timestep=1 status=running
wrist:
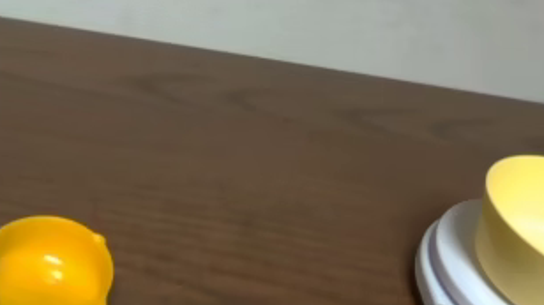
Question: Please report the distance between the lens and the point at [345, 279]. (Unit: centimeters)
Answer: Approximately 35.7 cm

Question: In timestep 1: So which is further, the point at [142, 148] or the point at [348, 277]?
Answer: The point at [142, 148]

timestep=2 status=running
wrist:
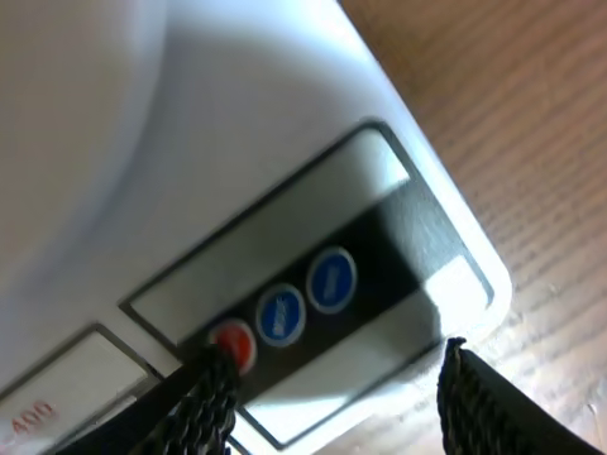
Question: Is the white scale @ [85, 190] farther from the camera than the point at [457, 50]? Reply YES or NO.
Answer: NO

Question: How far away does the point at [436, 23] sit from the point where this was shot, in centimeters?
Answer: Approximately 9.8 cm

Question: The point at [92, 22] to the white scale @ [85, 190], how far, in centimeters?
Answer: Approximately 2.7 cm

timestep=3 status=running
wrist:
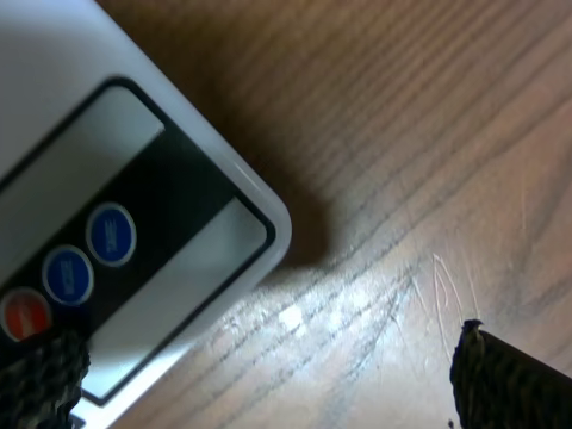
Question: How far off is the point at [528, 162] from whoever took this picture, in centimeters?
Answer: Approximately 13.9 cm

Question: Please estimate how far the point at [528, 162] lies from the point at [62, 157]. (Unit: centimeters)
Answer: Approximately 14.6 cm

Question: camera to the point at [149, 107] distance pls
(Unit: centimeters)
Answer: Approximately 8.4 cm

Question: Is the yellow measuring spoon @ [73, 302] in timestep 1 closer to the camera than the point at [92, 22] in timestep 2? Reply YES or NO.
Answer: NO

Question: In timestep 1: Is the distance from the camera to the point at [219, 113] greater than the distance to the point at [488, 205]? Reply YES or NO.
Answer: YES

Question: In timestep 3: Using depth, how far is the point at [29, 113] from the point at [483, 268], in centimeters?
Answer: Approximately 14.8 cm

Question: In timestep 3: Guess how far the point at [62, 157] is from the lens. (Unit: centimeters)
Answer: Approximately 8.1 cm

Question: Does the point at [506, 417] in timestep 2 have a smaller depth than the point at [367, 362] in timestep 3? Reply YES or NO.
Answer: YES

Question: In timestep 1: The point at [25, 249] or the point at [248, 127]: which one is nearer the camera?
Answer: The point at [25, 249]

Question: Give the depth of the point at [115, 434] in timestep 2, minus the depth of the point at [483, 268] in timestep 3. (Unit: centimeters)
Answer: -8.2 cm

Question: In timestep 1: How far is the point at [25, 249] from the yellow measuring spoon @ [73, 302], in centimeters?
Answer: Approximately 3.7 cm

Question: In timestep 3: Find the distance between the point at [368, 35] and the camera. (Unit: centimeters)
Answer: Approximately 11.5 cm

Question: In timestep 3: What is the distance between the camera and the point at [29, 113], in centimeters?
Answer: Approximately 7.7 cm

